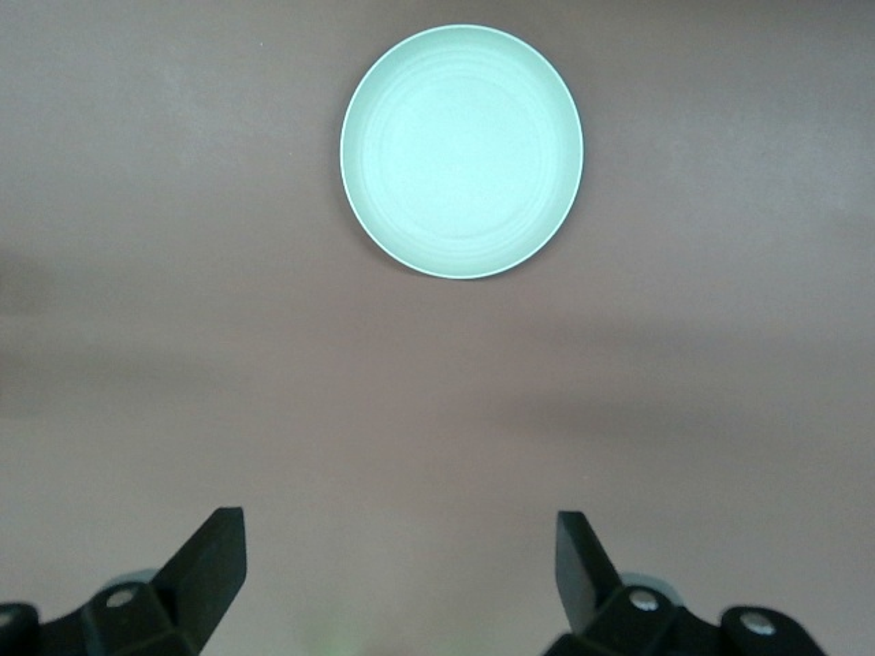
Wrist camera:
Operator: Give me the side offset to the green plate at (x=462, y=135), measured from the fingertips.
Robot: 3.5 cm to the right
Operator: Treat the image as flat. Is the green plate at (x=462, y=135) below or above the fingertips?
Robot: Above
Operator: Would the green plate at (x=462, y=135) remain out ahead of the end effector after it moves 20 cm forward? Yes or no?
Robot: Yes
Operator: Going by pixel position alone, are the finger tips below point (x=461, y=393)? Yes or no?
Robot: Yes
